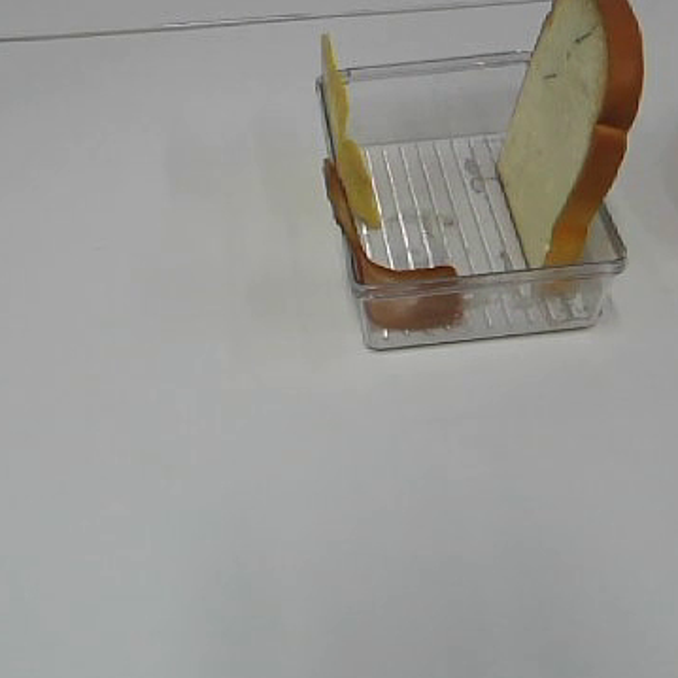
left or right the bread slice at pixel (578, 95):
Right.
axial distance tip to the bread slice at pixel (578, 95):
0.365m.
